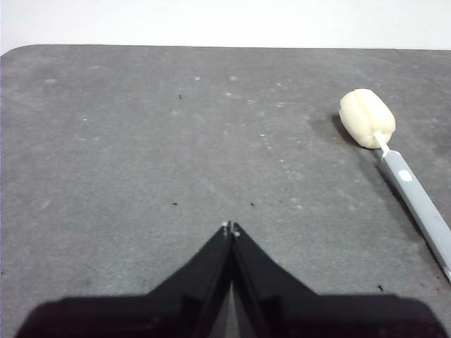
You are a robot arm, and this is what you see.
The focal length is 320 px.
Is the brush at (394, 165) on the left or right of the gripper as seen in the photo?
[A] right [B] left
A
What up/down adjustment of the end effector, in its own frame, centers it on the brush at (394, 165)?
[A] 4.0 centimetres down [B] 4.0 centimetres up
A
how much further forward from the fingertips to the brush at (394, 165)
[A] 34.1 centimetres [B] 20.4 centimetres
B
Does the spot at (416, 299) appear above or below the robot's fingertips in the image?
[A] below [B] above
A
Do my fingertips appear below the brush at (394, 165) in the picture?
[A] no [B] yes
B
